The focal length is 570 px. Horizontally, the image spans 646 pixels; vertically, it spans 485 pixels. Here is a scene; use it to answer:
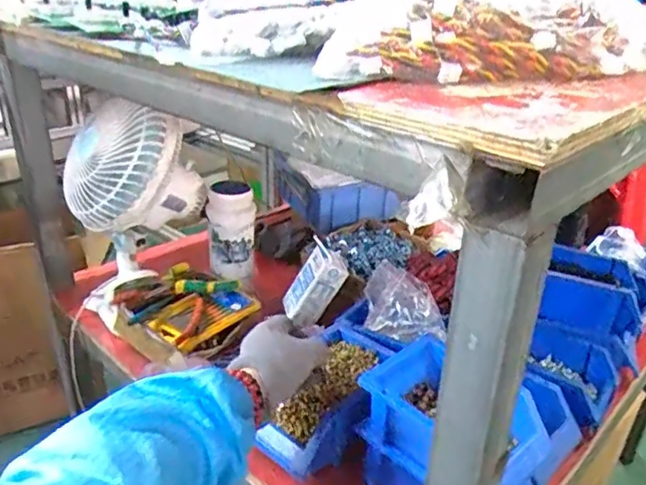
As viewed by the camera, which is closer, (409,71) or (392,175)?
(392,175)

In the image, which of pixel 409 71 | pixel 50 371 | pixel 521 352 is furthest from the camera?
pixel 50 371

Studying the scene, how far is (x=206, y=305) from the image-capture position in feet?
2.703

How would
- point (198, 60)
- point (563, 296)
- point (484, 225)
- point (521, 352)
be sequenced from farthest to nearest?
point (563, 296), point (198, 60), point (521, 352), point (484, 225)

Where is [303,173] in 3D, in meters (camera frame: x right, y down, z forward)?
(-0.032, -0.114, 0.951)

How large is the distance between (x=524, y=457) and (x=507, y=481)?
2.8 cm

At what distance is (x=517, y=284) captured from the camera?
315mm

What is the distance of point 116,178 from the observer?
753 mm

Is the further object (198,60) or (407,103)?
(198,60)

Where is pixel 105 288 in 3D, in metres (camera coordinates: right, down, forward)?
(-0.331, 0.071, 0.868)

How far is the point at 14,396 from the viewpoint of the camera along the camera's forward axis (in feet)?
3.804

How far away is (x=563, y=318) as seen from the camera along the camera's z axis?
28.14 inches

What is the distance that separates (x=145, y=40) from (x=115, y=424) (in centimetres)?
33.6

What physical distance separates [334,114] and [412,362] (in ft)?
0.966

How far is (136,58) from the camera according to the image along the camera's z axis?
1.742ft

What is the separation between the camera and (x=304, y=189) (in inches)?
38.53

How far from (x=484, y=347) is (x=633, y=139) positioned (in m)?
0.177

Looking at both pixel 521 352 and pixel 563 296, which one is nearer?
pixel 521 352

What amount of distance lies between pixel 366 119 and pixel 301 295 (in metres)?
0.523

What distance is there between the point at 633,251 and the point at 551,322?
1.044 ft

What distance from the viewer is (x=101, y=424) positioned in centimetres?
36.5

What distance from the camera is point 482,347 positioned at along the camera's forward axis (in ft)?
1.116

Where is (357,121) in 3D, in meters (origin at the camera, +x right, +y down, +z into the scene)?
(0.021, -0.074, 0.350)
